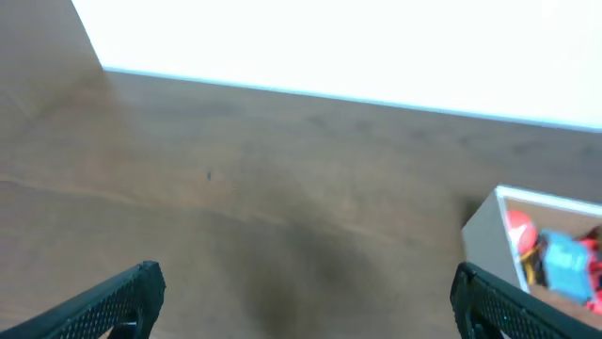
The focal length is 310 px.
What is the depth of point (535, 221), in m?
0.41
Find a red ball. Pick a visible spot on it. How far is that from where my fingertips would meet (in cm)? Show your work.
Where the fingertips would meet: at (300, 278), depth: about 9.5 cm
Red ball: at (521, 227), depth: about 36.9 cm
Ahead = object depth - fingertip depth = 36.9 - 9.5 = 27.4 cm
Right of the fingertips: about 26.7 cm
Down from the fingertips: about 3.6 cm
Distance = sqrt(ahead^2 + right^2 + down^2) = sqrt(27.4^2 + 26.7^2 + 3.6^2) = 38.4 cm
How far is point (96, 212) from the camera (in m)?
0.44
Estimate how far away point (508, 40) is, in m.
0.54
